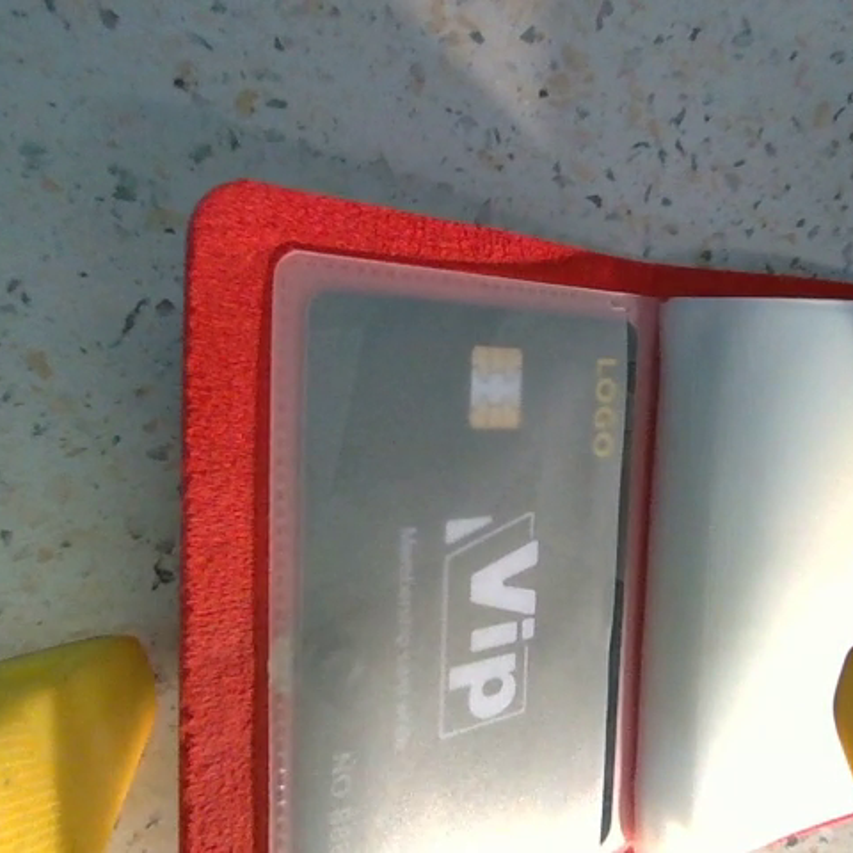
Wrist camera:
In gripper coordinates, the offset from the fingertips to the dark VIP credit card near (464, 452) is 4 millimetres left, 26 millimetres up and 16 millimetres forward.
